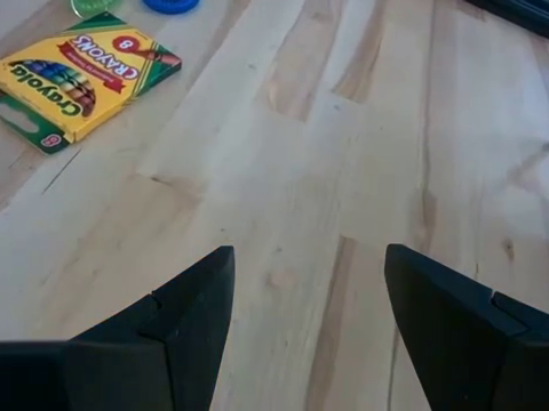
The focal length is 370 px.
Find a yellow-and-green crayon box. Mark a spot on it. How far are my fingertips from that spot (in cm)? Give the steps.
Where the fingertips would meet: pixel (320, 267), depth ≈ 10.9 cm
Yellow-and-green crayon box: pixel (65, 81), depth ≈ 22.7 cm
Forward = object depth − fingertip depth = 22.7 − 10.9 = 11.8 cm
Right of the fingertips ≈ -14.5 cm
Down from the fingertips ≈ -9.4 cm
Distance = √(forward² + right² + down²) = √(11.8² + (-14.5)² + (-9.4)²) = 20.9 cm
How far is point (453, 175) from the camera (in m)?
0.295
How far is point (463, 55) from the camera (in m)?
0.401
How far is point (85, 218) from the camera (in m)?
0.198
